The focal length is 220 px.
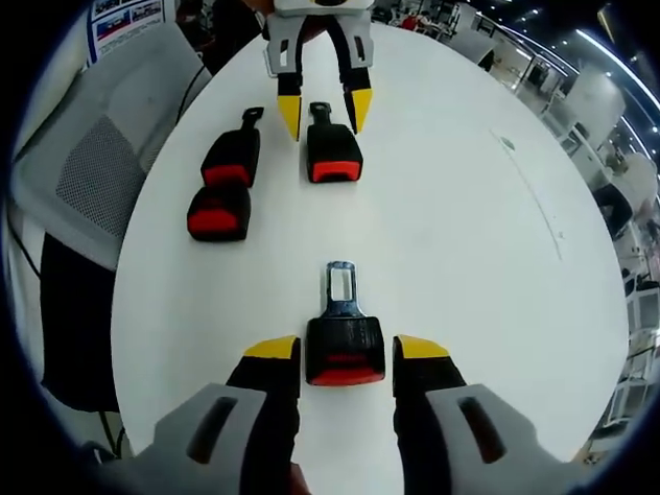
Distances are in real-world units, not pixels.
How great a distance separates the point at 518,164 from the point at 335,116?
36.5 cm

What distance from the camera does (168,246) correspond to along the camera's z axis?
16.4 cm

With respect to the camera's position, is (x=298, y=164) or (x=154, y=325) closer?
(x=154, y=325)

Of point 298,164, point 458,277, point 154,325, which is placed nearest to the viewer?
point 154,325

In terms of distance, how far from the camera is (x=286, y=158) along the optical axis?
0.729ft

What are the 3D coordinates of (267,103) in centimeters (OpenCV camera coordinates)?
(-9.5, -21.6, 27.4)

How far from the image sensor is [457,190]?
0.761ft

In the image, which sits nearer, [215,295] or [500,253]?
[215,295]

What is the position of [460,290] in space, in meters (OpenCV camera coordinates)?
(0.118, 0.040, 0.174)

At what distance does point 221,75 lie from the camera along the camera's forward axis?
1.076ft

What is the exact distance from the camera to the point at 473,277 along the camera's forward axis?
0.18 m

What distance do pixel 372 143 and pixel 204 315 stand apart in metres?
0.26

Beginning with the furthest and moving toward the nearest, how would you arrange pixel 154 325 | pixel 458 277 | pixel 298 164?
1. pixel 298 164
2. pixel 458 277
3. pixel 154 325

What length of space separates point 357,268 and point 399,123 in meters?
0.24

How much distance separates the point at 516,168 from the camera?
0.29 meters

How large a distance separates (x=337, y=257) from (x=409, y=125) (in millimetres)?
244

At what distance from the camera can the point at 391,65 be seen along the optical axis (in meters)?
0.39

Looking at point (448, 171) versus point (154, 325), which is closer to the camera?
point (154, 325)

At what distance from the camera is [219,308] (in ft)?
0.49

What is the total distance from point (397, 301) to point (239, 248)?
0.440ft

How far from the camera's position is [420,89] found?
0.34 m

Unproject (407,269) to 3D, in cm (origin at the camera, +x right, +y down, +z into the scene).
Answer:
(6.6, 1.9, 17.9)

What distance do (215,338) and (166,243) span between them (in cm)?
10.1
